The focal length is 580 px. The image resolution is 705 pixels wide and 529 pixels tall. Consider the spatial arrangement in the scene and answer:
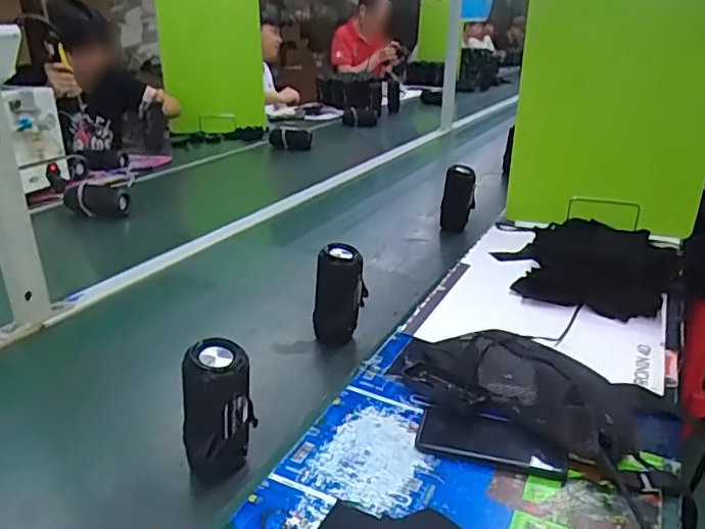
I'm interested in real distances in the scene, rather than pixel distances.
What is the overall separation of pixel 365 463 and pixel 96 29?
1420 mm

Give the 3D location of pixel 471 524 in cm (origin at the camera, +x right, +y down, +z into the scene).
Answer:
(11.3, 24.8, 55.1)

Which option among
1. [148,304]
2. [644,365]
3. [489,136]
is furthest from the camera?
[489,136]

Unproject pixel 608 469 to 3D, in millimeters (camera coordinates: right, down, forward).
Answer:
(267, 214, 603)

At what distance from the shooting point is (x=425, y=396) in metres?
0.72

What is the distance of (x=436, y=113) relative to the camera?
244.5 cm

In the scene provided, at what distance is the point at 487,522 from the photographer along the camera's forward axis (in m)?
0.56

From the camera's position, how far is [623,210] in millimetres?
1215

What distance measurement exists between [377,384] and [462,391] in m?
0.11

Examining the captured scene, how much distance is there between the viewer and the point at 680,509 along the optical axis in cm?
55.8

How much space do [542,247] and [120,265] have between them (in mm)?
1001

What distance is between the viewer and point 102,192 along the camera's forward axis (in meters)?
1.26

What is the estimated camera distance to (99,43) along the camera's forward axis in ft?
5.14

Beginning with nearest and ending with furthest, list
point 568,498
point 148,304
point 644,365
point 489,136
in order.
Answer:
point 568,498 < point 644,365 < point 148,304 < point 489,136

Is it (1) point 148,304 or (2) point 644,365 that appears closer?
(2) point 644,365

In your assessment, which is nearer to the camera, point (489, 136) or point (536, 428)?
point (536, 428)

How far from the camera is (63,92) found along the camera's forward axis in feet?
4.94

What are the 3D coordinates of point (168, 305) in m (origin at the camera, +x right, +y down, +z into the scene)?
(-0.324, 0.073, 1.018)

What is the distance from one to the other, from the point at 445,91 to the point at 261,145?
92.9 centimetres

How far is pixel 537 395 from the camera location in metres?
0.67

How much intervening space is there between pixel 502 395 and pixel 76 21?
1.44 m

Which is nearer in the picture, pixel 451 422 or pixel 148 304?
pixel 451 422

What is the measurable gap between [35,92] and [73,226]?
12.12 inches
